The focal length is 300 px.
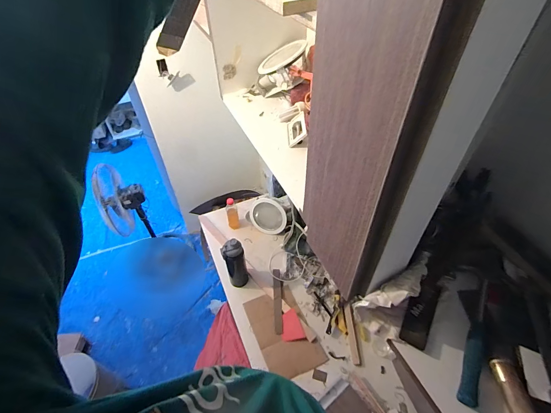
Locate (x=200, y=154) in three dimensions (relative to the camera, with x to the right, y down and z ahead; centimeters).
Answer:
(-55.6, -38.4, 218.2)

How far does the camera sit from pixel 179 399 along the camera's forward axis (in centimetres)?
26.3

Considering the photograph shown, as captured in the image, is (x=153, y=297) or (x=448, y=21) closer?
(x=448, y=21)

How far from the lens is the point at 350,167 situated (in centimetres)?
42.3

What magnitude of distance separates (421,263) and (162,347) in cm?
197.8

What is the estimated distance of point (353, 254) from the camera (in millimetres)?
496

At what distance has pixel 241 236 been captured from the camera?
1.49 meters

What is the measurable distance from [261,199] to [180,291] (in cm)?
127.4

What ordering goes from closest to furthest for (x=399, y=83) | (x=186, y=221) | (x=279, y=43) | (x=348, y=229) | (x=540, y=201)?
1. (x=399, y=83)
2. (x=348, y=229)
3. (x=540, y=201)
4. (x=279, y=43)
5. (x=186, y=221)

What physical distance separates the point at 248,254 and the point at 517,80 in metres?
1.10

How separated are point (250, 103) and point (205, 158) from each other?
1209 mm

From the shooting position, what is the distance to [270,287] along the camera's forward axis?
125.7 centimetres

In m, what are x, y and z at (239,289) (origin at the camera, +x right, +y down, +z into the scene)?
(-0.152, 0.350, 1.255)

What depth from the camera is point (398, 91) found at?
295 mm

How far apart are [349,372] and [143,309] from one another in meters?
1.74

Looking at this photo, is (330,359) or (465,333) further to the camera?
(330,359)

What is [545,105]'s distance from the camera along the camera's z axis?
22.32 inches

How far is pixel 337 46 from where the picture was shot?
0.36 m

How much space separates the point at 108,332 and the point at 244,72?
201.2cm

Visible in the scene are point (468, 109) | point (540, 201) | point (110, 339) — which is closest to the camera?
point (468, 109)

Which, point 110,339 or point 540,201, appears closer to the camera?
point 540,201

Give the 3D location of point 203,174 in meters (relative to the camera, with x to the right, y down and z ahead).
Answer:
(-0.559, -0.252, 2.303)

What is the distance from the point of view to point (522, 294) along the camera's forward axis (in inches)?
21.22
